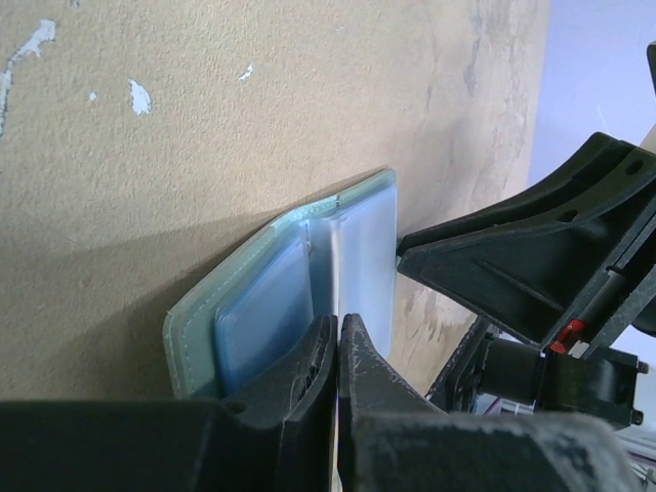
**Need the camera-distance difference: the point at (172, 91) minus the point at (39, 151). Roughly is fine. Say it as you would aloud.**
Two centimetres

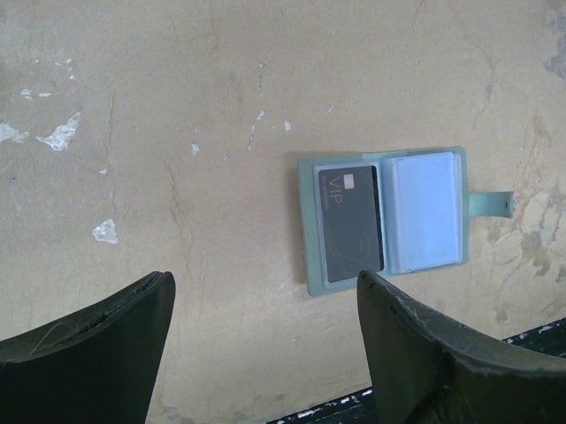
**Need the camera-distance difference: the point at (545, 268) minus the point at (164, 149). Roughly is fine. Say it as you would aloud.**
Ten centimetres

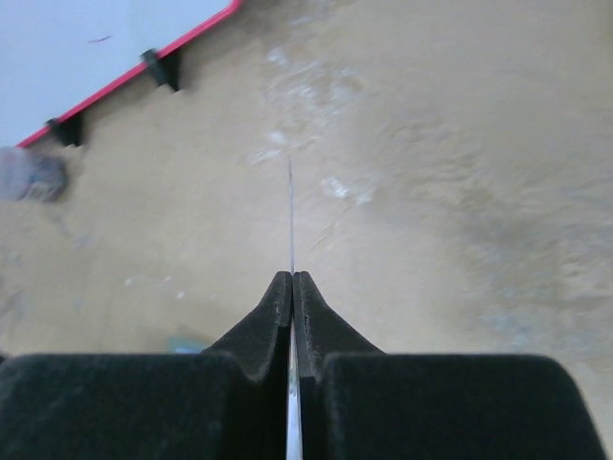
**Need the camera-distance difference: the point at (147, 172) minus the point at (396, 273). Roughly is fine. Say it as you would aloud.**
Eleven centimetres

